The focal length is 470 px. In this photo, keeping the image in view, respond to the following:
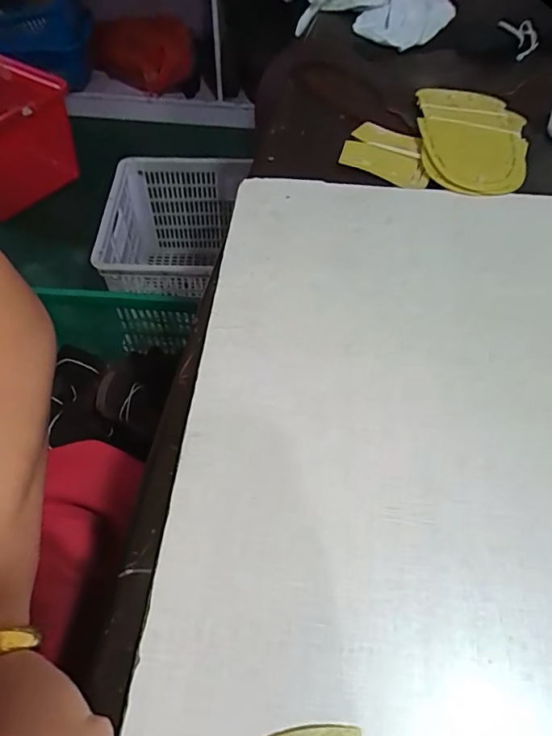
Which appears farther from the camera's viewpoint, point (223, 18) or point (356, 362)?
point (223, 18)

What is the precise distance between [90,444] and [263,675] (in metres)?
0.296

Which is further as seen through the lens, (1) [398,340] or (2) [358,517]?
(1) [398,340]

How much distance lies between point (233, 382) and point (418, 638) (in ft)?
0.534

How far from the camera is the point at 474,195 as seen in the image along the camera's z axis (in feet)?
1.342

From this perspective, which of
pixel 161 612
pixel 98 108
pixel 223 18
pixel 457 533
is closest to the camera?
pixel 161 612

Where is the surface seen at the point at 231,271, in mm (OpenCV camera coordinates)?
(-33, -72, 348)

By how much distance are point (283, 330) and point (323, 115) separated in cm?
31.7

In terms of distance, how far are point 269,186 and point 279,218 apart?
0.162 ft

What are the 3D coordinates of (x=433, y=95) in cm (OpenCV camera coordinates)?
(16.6, -28.7, 49.1)

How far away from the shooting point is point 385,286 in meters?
0.340

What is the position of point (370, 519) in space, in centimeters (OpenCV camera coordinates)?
(4.9, 7.8, 24.0)

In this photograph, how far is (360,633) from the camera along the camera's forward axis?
20.8 centimetres

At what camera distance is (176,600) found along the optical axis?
0.702ft

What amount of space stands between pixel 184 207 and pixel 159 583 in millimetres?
1297

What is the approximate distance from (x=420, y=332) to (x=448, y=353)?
2.3 cm

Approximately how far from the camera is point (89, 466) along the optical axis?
0.421 m

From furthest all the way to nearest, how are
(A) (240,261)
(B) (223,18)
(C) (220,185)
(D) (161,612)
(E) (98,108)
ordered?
(E) (98,108) → (B) (223,18) → (C) (220,185) → (A) (240,261) → (D) (161,612)

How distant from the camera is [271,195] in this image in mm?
396

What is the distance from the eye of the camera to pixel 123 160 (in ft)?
4.039

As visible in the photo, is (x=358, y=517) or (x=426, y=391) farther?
(x=426, y=391)

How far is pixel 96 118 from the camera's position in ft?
6.749

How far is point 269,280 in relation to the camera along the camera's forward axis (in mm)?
344
